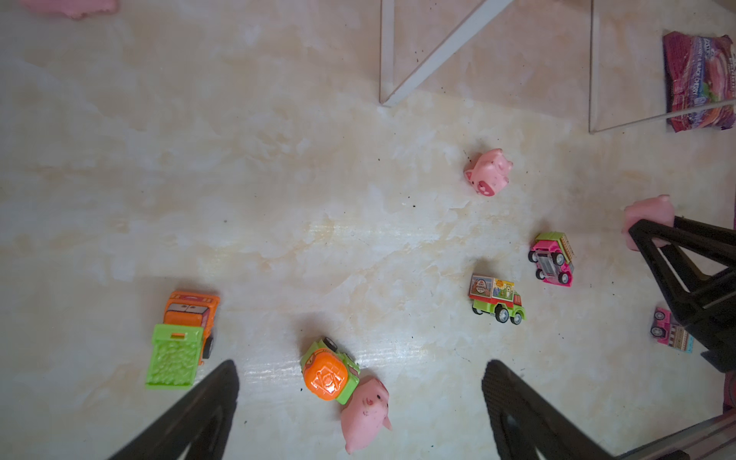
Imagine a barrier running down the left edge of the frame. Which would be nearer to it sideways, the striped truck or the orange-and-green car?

the orange-and-green car

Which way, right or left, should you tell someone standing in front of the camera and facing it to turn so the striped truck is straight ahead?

left

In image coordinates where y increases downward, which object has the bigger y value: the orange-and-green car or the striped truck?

the orange-and-green car

